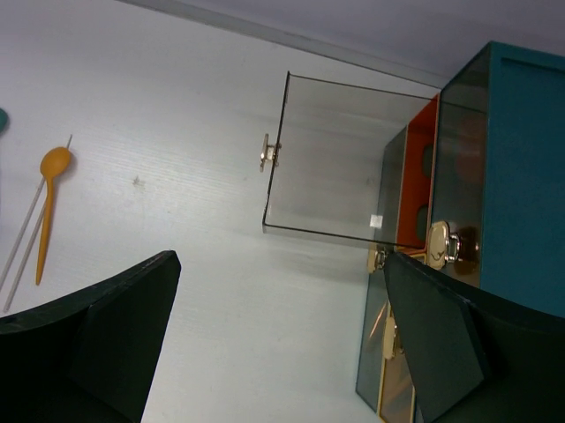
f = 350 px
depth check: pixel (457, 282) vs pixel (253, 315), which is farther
Of pixel (457, 282) and pixel (253, 315), the one farther from the camera is pixel (253, 315).

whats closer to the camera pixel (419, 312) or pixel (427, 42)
Of pixel (419, 312) and pixel (427, 42), the shallower in depth is pixel (419, 312).

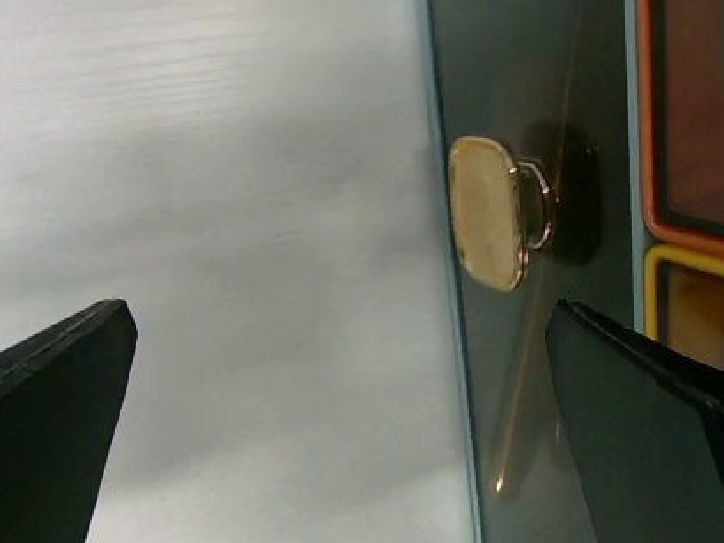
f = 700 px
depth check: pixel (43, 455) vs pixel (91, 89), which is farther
Of pixel (43, 455) and pixel (91, 89), the one farther from the camera is pixel (91, 89).

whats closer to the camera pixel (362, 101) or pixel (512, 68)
Of pixel (362, 101) and pixel (512, 68), the shallower in depth is pixel (512, 68).

